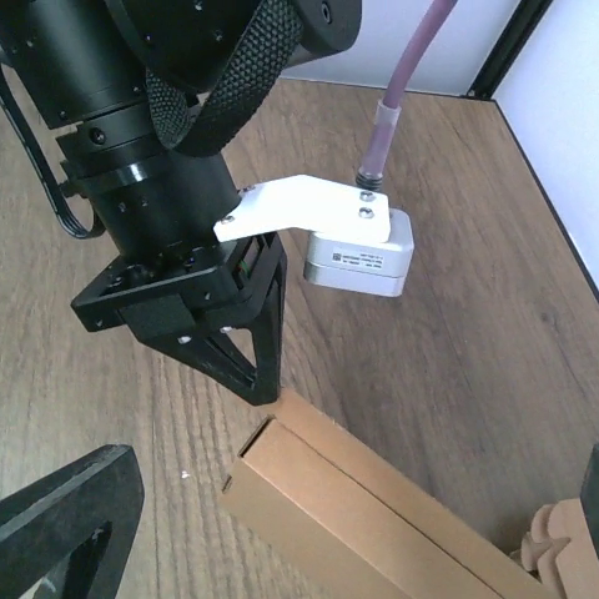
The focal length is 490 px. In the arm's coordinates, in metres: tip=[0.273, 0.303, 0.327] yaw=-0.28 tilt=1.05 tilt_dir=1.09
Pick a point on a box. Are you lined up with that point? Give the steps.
Box: at (308, 487)
Where the gripper would land if it went straight down: (215, 574)
Gap right in the image ≈ 0.032 m
Gap up in the image ≈ 0.035 m
Image right, in the arm's axes = (cos(yaw), sin(yaw)) = (cos(-0.28), sin(-0.28)) = (0.961, -0.276)
Image up, in the arm's axes = (-sin(yaw), cos(yaw)) = (0.276, 0.961)
Move = gap right · image right + gap up · image up = 0.032 · (0.961, -0.276) + 0.035 · (0.276, 0.961) = (0.040, 0.025) m
Goal = tip + move = (0.273, 0.303) + (0.040, 0.025) = (0.313, 0.328) m
Distance to move = √(0.040² + 0.025²) = 0.047 m
Lined up (within 0.02 m)? 0.047 ≥ 0.02, so no
